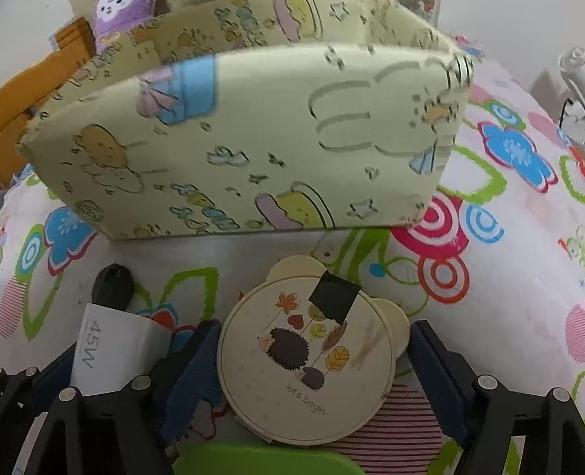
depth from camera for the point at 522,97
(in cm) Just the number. 23.0
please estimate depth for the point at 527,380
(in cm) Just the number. 9.2
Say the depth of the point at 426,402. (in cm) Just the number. 9.8
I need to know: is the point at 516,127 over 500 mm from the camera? nope
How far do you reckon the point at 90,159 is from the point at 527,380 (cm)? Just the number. 22.9
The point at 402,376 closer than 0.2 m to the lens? yep
